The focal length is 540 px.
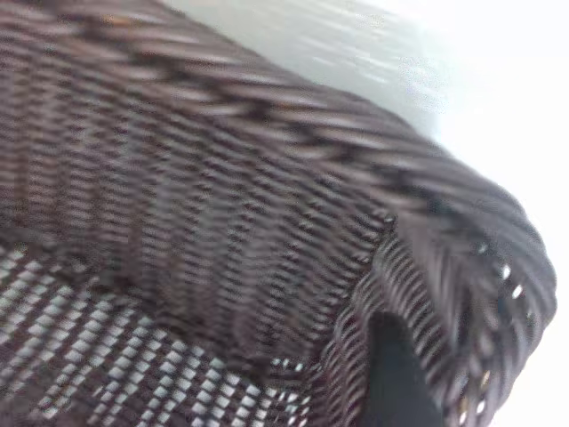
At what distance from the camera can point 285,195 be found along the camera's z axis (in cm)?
24.0

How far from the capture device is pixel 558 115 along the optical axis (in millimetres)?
198

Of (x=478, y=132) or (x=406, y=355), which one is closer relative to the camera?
(x=406, y=355)

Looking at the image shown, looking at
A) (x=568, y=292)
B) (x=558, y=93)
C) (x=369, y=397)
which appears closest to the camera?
(x=369, y=397)

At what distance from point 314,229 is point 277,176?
2.9 centimetres

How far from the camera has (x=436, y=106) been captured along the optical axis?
211mm

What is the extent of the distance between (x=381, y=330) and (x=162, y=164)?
168mm

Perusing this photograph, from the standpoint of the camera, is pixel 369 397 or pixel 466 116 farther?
pixel 466 116

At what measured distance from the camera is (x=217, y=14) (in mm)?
223

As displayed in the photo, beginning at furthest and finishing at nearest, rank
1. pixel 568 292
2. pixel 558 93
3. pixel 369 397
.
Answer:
pixel 568 292
pixel 558 93
pixel 369 397

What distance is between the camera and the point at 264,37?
0.221 metres

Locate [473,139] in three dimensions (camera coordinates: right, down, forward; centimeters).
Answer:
(7.5, -3.1, 21.1)

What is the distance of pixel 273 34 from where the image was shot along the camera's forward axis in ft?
0.719

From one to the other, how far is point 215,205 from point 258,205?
0.86 inches

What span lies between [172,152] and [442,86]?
0.121m

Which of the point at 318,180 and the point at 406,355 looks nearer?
the point at 406,355

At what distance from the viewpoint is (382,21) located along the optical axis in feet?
0.670

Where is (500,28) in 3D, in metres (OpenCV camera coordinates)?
(0.078, -0.067, 0.192)

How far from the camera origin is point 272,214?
0.247 metres

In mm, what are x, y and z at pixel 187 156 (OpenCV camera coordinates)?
(-43, -29, 249)

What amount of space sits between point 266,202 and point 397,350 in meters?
0.147

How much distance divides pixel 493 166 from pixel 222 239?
12.6cm

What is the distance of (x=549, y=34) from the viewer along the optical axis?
0.617 feet
